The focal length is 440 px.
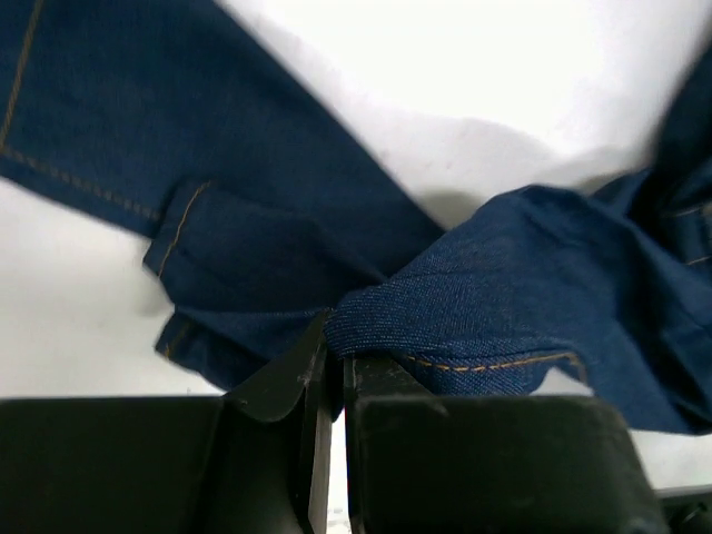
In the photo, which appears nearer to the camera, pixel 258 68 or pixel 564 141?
pixel 258 68

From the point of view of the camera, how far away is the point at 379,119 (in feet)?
0.803

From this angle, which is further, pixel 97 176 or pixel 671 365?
pixel 671 365

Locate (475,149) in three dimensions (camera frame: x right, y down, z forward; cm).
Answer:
(7.2, -7.7, 26.9)

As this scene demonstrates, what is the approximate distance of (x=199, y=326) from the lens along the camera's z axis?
0.761 feet

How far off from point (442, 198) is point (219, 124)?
137 mm

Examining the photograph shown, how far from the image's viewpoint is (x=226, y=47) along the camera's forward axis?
7.99 inches

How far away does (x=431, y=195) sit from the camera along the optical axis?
26.9 cm

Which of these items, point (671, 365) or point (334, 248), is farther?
point (671, 365)

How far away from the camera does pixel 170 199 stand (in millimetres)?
223

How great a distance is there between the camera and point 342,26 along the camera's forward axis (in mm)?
223

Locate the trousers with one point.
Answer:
(501, 278)

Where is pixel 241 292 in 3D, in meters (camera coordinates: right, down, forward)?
(-0.063, 0.010, 0.233)

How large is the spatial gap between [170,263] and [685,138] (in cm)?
34.2

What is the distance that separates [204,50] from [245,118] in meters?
0.035

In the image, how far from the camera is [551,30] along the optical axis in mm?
258

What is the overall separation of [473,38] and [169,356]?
247mm

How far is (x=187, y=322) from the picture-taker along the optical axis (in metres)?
0.233
